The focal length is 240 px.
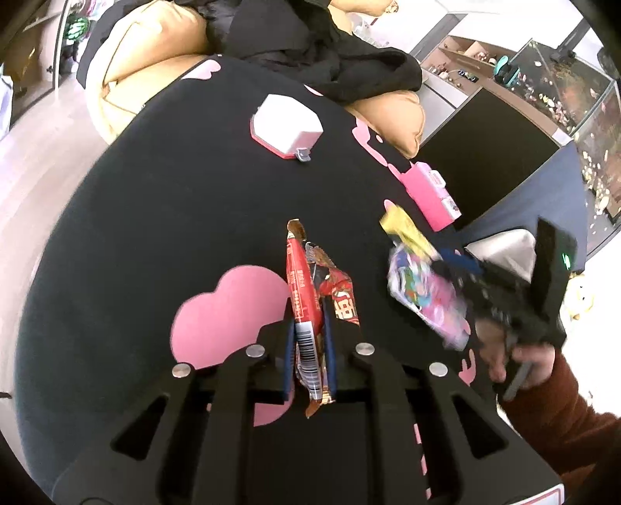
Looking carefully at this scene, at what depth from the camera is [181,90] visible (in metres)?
0.17

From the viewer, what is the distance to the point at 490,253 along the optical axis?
1.807ft

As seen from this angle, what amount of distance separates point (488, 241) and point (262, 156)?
0.66 meters

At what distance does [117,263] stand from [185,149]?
3.90 inches

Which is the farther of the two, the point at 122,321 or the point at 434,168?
the point at 434,168

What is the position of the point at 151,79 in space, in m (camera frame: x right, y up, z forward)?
(-0.243, 0.262, 0.238)

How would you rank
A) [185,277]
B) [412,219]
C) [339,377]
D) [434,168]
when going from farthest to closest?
1. [434,168]
2. [412,219]
3. [185,277]
4. [339,377]

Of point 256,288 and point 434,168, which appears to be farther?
point 434,168

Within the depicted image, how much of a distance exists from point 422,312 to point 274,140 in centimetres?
20.3

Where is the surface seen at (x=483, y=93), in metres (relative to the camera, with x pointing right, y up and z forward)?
(0.638, 0.565, 0.548)

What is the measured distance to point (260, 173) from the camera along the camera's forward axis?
0.18 m

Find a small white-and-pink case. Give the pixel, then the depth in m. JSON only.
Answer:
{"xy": [287, 124], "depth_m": 0.188}

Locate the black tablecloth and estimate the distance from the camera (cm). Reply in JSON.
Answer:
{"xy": [155, 214], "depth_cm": 11.5}

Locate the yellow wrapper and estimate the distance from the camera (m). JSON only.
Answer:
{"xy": [404, 227], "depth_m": 0.252}

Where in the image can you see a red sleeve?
[563,412]

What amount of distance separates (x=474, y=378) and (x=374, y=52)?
67.1 centimetres

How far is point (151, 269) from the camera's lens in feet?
0.33

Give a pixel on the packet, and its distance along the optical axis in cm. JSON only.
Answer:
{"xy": [423, 295], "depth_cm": 19.9}

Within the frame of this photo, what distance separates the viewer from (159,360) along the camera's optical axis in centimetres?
8.3

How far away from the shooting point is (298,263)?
0.11 meters

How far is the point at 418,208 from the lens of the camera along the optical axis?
35.7 cm

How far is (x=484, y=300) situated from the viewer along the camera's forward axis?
6.51 inches
